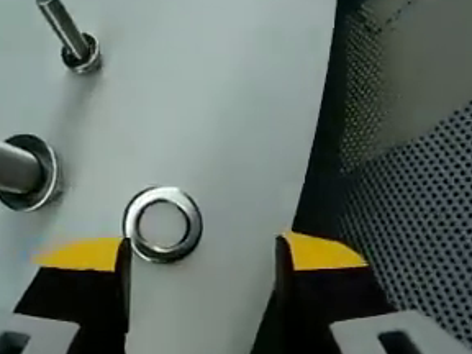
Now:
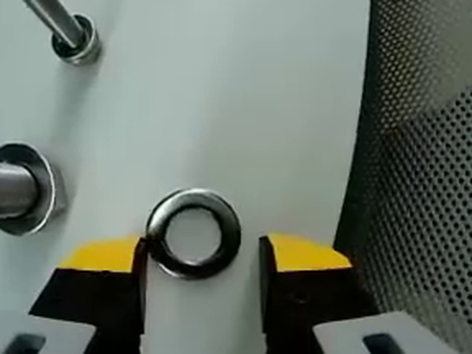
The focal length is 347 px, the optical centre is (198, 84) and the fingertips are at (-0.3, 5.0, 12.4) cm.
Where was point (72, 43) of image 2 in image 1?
[79, 55]
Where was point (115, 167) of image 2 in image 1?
[108, 162]
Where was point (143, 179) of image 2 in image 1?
[131, 173]
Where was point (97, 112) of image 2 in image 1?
[97, 116]
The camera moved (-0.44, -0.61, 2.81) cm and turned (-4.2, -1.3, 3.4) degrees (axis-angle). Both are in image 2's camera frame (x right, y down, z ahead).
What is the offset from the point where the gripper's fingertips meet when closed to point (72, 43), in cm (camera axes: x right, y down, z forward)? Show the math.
Match in image 1: (79, 55)
Lens distortion: too large to triangulate
Depth by eye ≈ 13.0 cm
Right of the camera ≈ -4.9 cm
Down from the camera ≈ -1.6 cm
From the fingertips = (right, down, depth) - fingertips = (-4.9, -1.6, 13.0) - (-0.3, 5.0, 12.4) = (-4.6, -6.6, 0.6) cm
Between the fingers? no
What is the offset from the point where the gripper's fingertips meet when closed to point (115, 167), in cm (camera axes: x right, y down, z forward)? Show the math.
Match in image 1: (108, 162)
Lens distortion: small
Corrected for the turn = (108, 162) rotated by (4.2, 1.3, -3.4) degrees = (121, 140)
Shift in y = 140 - 167 = -27 px
Pixels from centre = 140 - 84 = 56 px
Depth = (focal length × move down - pixels from centre × move ahead) / shift = (347 × (-0.61) - 56 × 2.81) / (-27) = (-211.67 - 157.36) / (-27) = -369.03 / (-27) = 13.7 cm
Right of the camera ≈ -3.4 cm
Down from the camera ≈ 3.4 cm
From the fingertips = (right, down, depth) - fingertips = (-3.4, 3.4, 13.7) - (-0.3, 5.0, 12.4) = (-3.1, -1.6, 1.3) cm
Between the fingers? maybe
